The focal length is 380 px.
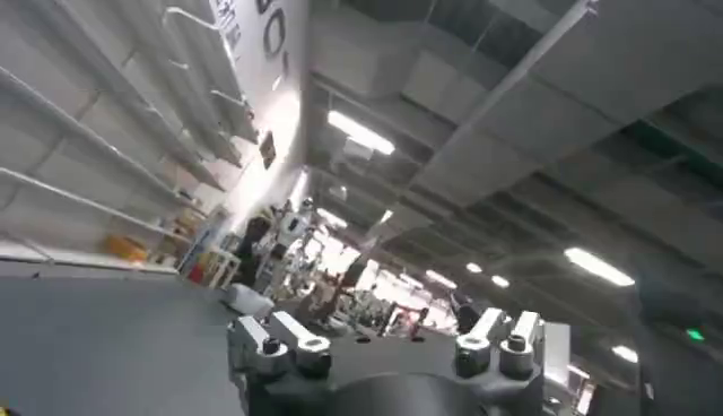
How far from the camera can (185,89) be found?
2676 millimetres

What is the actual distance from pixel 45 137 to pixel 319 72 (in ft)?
15.64

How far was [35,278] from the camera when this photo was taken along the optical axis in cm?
195.4

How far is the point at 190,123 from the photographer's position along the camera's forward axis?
3.25 meters

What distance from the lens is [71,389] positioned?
113.2cm

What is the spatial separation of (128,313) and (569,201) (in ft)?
18.41

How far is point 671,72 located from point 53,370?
3708mm

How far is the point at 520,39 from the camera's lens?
13.371 feet

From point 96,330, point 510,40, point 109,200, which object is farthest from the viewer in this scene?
point 510,40

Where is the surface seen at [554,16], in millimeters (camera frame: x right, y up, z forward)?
(1707, 1804, 3361)

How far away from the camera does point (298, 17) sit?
477.0cm

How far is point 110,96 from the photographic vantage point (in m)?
2.22

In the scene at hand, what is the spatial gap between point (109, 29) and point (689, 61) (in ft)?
11.54

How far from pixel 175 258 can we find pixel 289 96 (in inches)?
119.78

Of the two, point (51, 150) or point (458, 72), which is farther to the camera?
point (458, 72)

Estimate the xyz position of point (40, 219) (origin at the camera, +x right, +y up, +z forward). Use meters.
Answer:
(-1.924, -0.025, 2.183)

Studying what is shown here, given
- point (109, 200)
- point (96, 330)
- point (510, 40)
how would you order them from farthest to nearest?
point (510, 40) > point (109, 200) > point (96, 330)

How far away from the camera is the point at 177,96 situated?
9.276 feet

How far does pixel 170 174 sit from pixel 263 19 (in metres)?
1.84

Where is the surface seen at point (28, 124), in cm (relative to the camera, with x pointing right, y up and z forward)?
(-166.9, 44.8, 183.3)

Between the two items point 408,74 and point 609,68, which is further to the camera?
point 408,74

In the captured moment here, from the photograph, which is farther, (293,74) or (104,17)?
(293,74)

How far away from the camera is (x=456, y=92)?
493.5 cm
